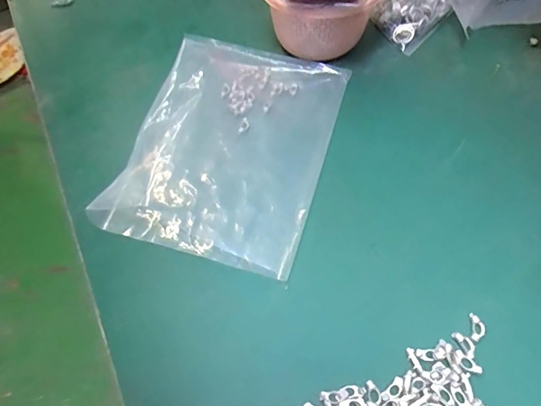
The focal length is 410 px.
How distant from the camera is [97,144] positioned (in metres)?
0.477

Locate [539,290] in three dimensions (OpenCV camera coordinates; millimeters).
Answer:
(228, 75, 362)

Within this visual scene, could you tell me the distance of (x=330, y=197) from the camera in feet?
1.320

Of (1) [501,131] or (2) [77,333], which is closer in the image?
(1) [501,131]

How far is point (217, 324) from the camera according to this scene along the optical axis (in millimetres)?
341

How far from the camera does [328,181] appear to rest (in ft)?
1.355

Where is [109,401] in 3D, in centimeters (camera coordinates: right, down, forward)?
(-39.3, 48.4, 96.7)

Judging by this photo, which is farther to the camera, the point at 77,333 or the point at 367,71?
the point at 77,333

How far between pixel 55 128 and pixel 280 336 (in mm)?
365

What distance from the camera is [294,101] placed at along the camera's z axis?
0.483 metres

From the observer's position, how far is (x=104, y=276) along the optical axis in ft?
1.197

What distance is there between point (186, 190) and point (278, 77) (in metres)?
0.193

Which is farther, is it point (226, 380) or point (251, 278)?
point (251, 278)

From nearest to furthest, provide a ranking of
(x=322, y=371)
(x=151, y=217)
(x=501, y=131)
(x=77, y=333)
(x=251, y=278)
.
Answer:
(x=322, y=371), (x=251, y=278), (x=151, y=217), (x=501, y=131), (x=77, y=333)

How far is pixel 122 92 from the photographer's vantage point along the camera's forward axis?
20.01 inches

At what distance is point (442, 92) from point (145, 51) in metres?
0.383

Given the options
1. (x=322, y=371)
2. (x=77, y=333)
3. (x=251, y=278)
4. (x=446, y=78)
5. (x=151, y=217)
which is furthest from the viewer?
(x=77, y=333)

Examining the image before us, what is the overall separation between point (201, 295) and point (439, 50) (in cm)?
43.5

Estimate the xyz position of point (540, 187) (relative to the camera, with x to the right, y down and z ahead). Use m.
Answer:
(0.265, -0.015, 0.419)

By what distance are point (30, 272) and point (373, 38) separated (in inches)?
47.32

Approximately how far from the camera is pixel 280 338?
0.334 metres

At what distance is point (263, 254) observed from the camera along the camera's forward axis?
37.4cm

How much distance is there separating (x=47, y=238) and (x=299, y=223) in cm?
119.0
